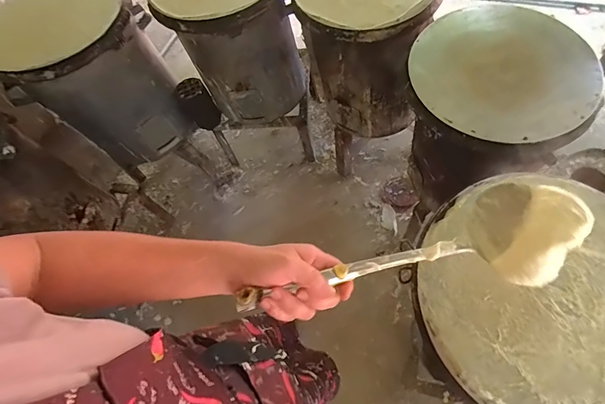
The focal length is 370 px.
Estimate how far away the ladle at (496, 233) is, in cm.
40.8
